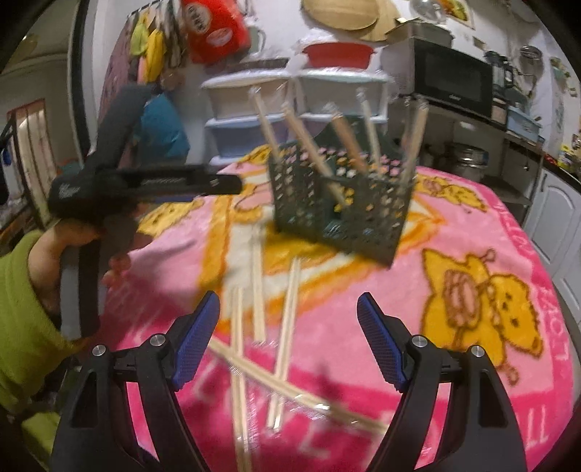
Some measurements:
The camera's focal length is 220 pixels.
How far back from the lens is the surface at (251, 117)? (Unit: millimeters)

728 mm

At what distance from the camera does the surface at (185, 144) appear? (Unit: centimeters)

102.2 cm

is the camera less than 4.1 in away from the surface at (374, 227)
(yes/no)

No

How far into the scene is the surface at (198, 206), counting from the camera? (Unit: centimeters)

41.1 cm

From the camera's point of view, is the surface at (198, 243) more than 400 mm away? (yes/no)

No

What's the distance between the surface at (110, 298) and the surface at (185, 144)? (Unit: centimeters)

104.1 cm

